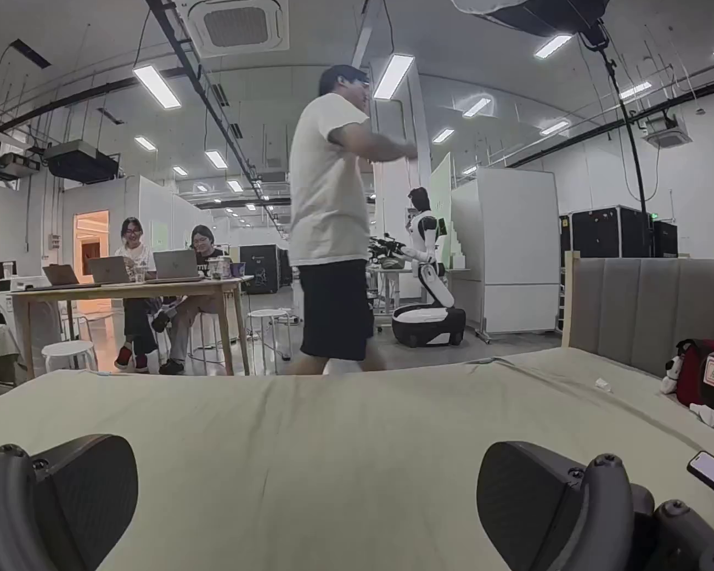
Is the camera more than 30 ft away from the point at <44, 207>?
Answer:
No.
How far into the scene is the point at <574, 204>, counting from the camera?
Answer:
19.4 ft.
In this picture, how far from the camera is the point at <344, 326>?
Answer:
3.6 ft.
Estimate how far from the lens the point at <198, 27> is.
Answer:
6.8 ft.
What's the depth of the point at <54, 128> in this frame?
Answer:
12.6 ft.
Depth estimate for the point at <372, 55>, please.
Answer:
16.1 ft.
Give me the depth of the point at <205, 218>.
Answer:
24.3 ft.
